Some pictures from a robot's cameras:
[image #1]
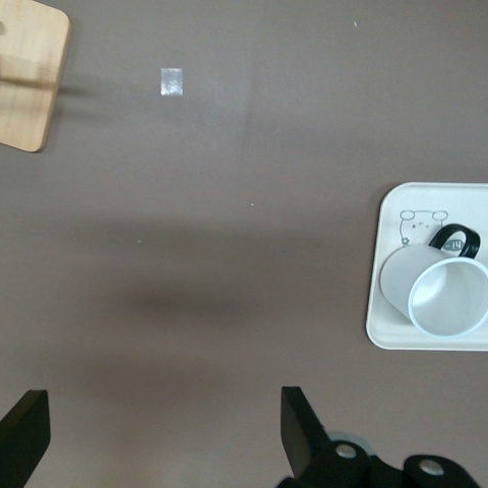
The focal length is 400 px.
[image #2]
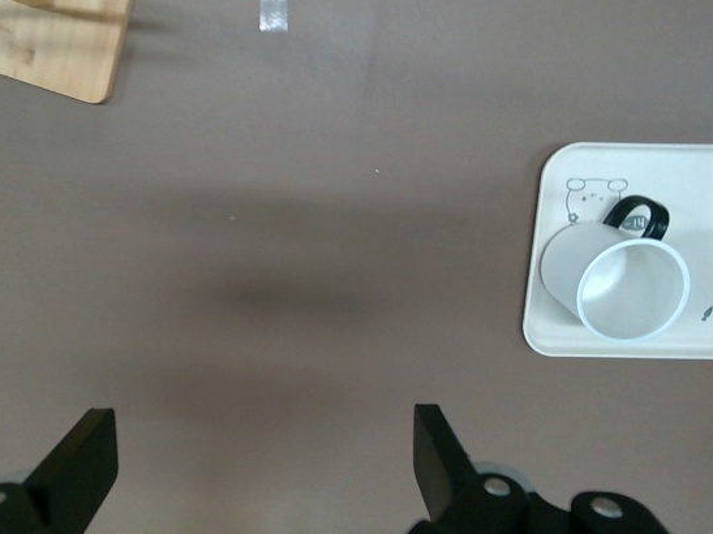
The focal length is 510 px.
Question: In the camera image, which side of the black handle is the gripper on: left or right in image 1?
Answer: left

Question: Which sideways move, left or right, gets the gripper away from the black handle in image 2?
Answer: left

